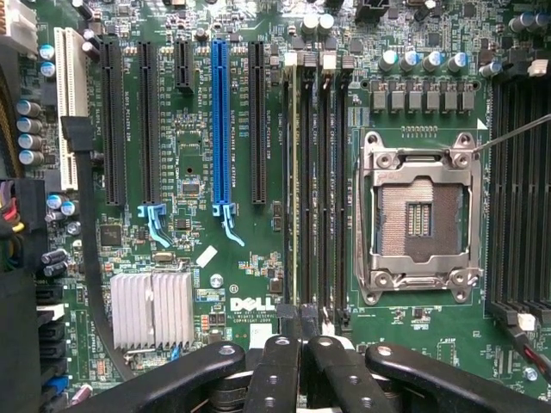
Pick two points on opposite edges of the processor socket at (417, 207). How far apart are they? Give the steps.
Physical size ≈ 8.4 cm
Endpoints: (417, 148), (418, 290)
Apparent size = √((418 − 417)² + (290 − 148)²) = 142 px
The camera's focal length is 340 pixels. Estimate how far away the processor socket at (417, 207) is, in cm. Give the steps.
Distance = focal length × physical size ÷ apparent size = 340 × 8.4 ÷ 142 = 20.1 cm
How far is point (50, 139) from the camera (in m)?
0.195
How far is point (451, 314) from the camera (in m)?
0.210
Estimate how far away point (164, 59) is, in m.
0.195
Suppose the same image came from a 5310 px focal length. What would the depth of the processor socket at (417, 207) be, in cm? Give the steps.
Distance = focal length × physical size ÷ apparent size = 5310 × 8.4 ÷ 142 = 314.1 cm
